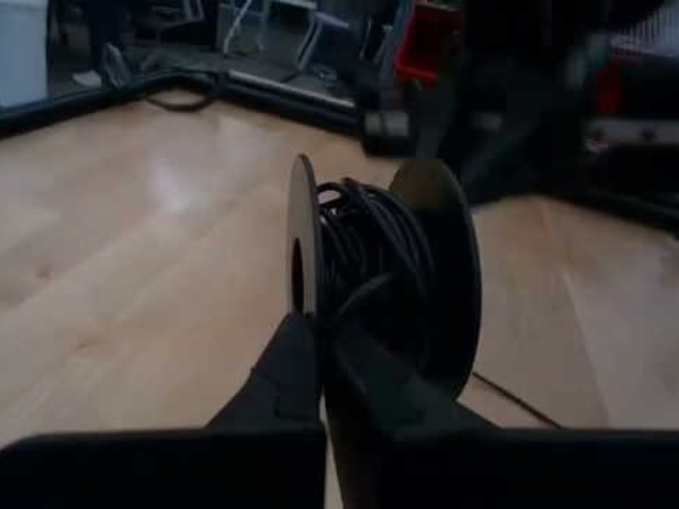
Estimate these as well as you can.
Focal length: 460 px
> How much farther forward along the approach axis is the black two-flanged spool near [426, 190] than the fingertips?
3.3 cm
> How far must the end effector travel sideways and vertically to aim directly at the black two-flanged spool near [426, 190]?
right: 3.1 cm, then up: 2.9 cm
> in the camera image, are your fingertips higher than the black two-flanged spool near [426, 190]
no
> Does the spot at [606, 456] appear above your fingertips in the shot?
no
